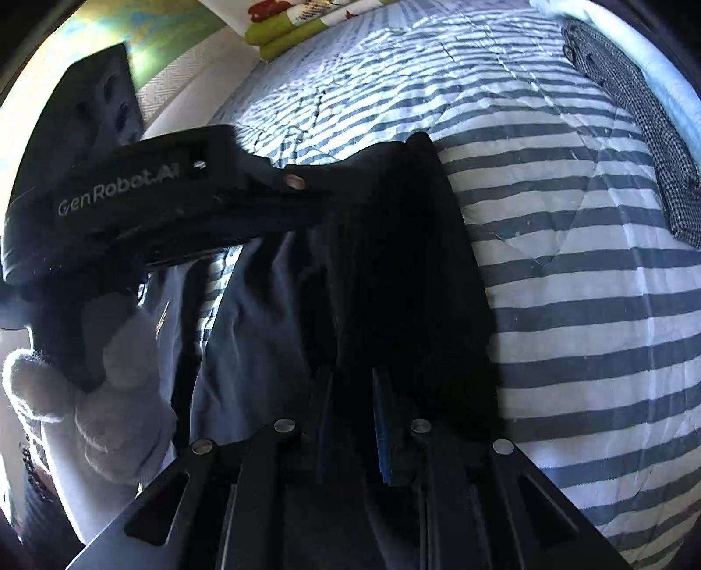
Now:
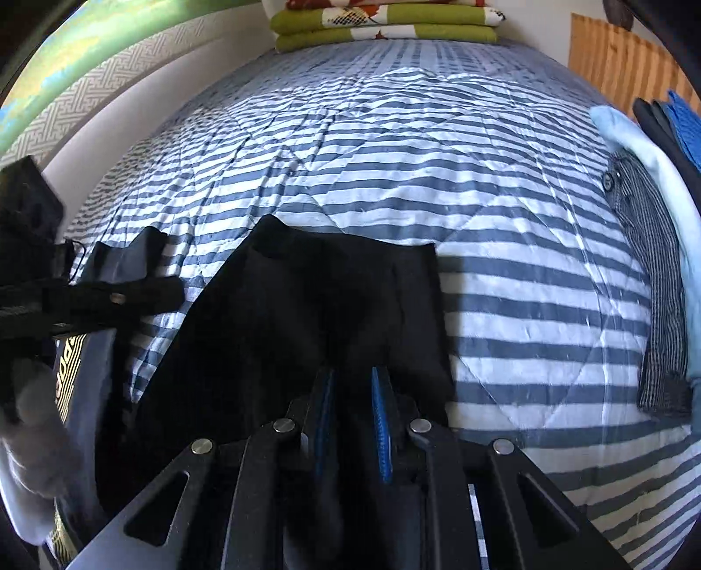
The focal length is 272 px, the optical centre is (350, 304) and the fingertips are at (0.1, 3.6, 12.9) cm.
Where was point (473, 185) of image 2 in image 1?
[438, 92]
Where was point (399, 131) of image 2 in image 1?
[375, 80]
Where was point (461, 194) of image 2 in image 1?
[430, 102]
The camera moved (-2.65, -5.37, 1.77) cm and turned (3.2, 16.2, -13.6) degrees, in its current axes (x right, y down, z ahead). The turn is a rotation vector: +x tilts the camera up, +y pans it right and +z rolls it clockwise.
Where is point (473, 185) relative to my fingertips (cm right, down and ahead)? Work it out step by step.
In image 1: (438, 92)
Lens distortion: too large to triangulate
Depth ≈ 15.5 cm
Right of the camera ≈ 8.2 cm
Down from the camera ≈ -8.0 cm
Offset = (right, down, depth) - fingertips = (8.2, -8.0, 15.5) - (0.1, 3.6, 12.9) = (8.1, -11.6, 2.6) cm
Between the fingers? no
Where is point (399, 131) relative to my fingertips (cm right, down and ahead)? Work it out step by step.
In image 1: (375, 80)
Lens distortion: too large to triangulate
Depth ≈ 20.1 cm
Right of the camera ≈ 4.3 cm
Down from the camera ≈ -15.3 cm
Offset = (right, down, depth) - fingertips = (4.3, -15.3, 20.1) - (0.1, 3.6, 12.9) = (4.2, -18.9, 7.2) cm
Between the fingers? no
